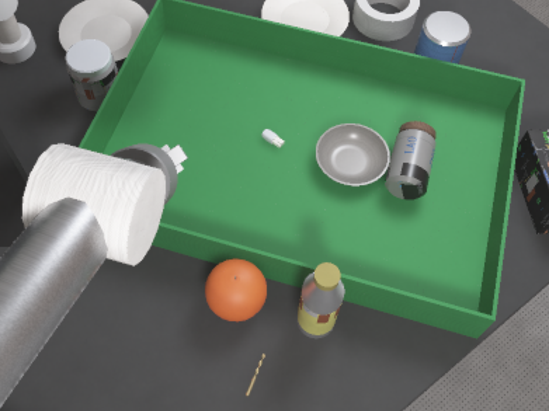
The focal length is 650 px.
**Question:** Quick one: depth of the jar at <90, 72>?
**Answer:** Approx. 961mm.

**Question:** Do you think the bottle at <320, 300> or point <385, 54> is closer to the camera?
**Answer:** The bottle at <320, 300>.

**Question:** depth check: point <200, 212> beyond the plate at <104, 24>?
**Answer:** No.

